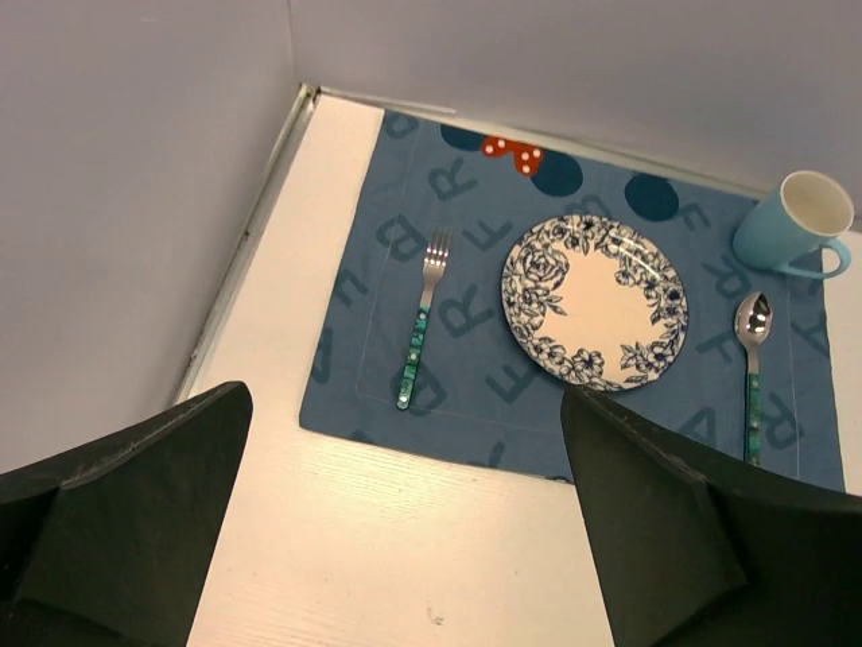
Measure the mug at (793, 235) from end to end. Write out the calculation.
True span ≈ 12.5 cm
Endpoints: (787, 272), (806, 170)
Span in pixels = sqrt((806 - 787)^2 + (272 - 170)^2) = 104 px
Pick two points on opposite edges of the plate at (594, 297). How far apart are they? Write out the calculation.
True span ≈ 21.6 cm
Endpoints: (503, 302), (686, 302)
Span in pixels = 686 - 503 = 183 px
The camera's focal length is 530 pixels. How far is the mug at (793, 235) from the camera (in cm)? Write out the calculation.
Depth = focal length * true span / span in pixels = 530 * 12.5 / 104 = 63.7 cm
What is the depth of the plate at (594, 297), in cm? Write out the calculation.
Depth = focal length * true span / span in pixels = 530 * 21.6 / 183 = 62.6 cm
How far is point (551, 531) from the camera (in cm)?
51.2
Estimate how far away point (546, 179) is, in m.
0.664
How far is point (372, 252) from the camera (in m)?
0.605
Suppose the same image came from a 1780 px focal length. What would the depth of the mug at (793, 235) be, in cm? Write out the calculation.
Depth = focal length * true span / span in pixels = 1780 * 12.5 / 104 = 213.9 cm
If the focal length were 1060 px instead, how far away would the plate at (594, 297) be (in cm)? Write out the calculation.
Depth = focal length * true span / span in pixels = 1060 * 21.6 / 183 = 125.1 cm
